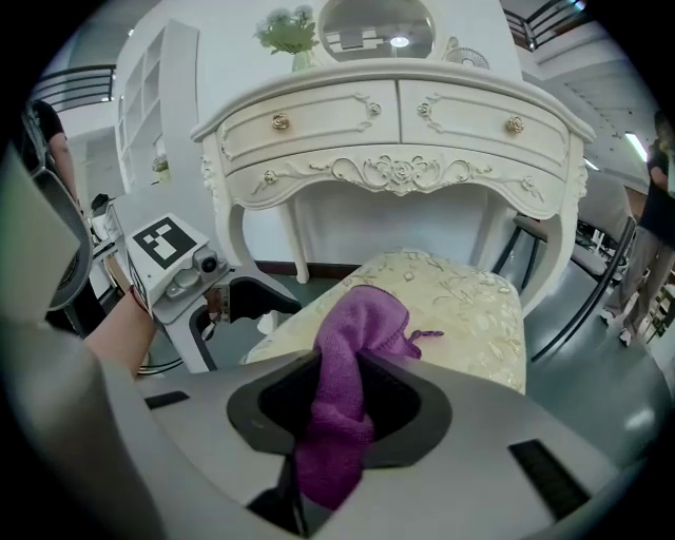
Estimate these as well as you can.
| front-most of the surface at (375,321), the surface at (470,256) | The surface at (375,321) |
| camera-to-white dressing table @ (401,138) distance | 21.7 cm |
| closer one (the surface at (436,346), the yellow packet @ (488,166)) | Yellow packet not visible |
